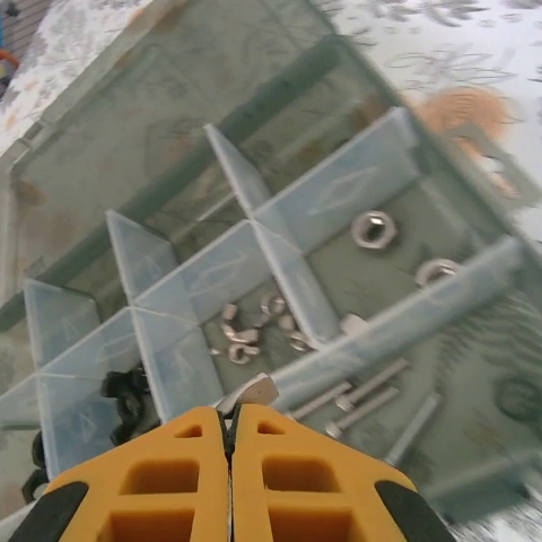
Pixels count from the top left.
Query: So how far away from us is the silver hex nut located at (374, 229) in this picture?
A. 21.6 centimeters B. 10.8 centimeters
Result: A
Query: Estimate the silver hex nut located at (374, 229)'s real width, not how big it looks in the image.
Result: 2.0 centimeters
